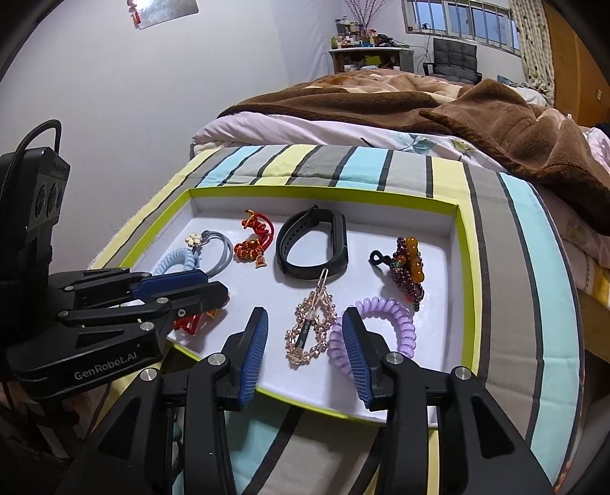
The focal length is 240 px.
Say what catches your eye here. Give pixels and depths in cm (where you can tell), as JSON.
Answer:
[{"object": "lilac coiled hair tie", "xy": [381, 328]}, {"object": "rose-gold rhinestone clip", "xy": [311, 324], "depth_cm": 14.4}, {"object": "dark beaded bracelet", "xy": [408, 267]}]

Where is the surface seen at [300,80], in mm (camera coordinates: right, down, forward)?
(-25, -1470, 1570)

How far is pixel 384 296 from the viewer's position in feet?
0.484

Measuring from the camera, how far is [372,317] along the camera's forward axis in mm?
140

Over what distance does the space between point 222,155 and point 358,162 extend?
0.245 metres

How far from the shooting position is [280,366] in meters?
0.130

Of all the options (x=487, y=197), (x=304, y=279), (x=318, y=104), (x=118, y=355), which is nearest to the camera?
(x=118, y=355)

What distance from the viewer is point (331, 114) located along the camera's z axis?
533 mm

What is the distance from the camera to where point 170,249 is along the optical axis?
0.229 meters

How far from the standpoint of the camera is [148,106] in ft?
2.749

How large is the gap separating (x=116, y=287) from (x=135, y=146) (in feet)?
4.017

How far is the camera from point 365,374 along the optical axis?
75 mm

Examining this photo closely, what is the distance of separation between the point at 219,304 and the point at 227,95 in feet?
5.025

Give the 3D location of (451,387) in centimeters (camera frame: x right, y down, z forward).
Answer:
(5.1, 4.5, 5.9)

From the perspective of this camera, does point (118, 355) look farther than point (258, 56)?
No

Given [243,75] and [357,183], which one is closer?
[357,183]

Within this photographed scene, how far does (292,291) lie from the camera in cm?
16.4

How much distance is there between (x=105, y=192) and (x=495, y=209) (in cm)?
141.6
